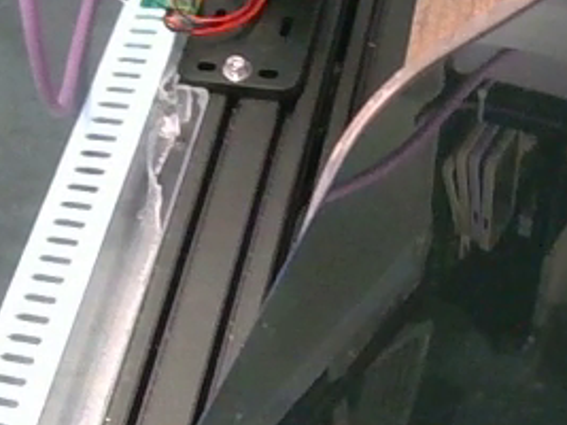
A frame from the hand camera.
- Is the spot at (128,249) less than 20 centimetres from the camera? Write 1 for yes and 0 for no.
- 0
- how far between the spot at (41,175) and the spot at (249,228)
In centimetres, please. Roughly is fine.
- 12 centimetres
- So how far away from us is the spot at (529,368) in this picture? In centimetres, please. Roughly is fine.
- Estimated at 8 centimetres.
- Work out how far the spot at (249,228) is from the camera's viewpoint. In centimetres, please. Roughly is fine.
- Looks like 42 centimetres.
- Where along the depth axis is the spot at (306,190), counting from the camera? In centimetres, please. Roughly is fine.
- It's roughly 44 centimetres from the lens.
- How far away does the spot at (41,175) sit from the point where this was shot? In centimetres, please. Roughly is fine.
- The depth is 45 centimetres.
